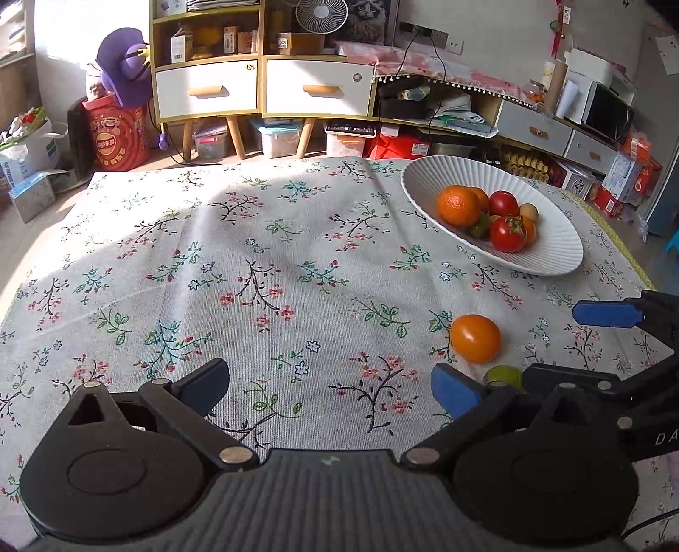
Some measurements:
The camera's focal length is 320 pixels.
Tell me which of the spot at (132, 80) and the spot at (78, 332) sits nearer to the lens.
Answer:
Pretty sure it's the spot at (78, 332).
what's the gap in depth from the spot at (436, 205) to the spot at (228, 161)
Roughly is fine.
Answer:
31 inches farther.
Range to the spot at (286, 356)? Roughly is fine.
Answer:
About 8 inches from the camera.
